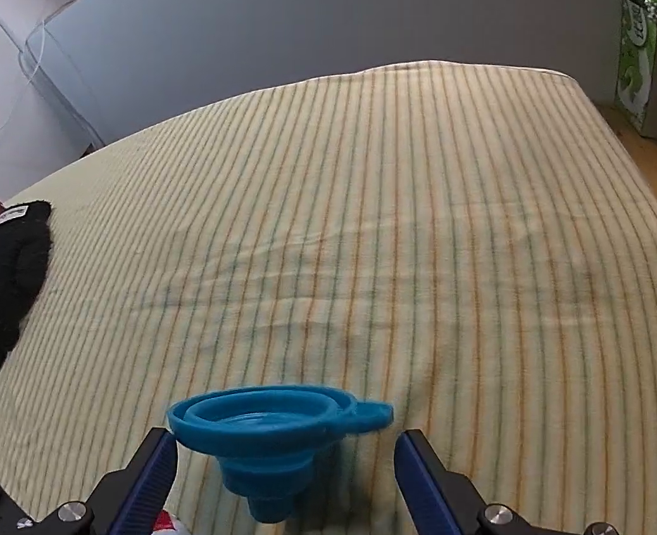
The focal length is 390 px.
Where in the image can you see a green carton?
[644,58]

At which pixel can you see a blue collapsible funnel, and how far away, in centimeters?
(283, 438), 9.5 centimeters

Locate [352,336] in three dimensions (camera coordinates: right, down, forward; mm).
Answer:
(10, 28, 157)

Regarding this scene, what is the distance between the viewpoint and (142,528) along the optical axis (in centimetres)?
6.9

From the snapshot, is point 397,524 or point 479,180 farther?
point 479,180

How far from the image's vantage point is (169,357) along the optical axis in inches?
6.84

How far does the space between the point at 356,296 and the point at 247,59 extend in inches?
24.16

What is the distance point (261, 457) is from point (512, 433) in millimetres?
87

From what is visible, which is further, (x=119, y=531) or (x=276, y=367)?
(x=276, y=367)

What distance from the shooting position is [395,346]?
150mm

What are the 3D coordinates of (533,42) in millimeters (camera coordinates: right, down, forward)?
(357, -398, 523)

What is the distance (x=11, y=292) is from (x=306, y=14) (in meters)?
0.581

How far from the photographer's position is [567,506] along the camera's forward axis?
0.317 ft

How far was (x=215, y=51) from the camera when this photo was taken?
605 millimetres

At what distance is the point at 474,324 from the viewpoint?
0.480ft

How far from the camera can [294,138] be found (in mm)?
258

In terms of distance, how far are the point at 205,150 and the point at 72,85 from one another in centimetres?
63.6

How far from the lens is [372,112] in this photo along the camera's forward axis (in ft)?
0.837

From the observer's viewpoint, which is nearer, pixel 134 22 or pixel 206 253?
pixel 206 253
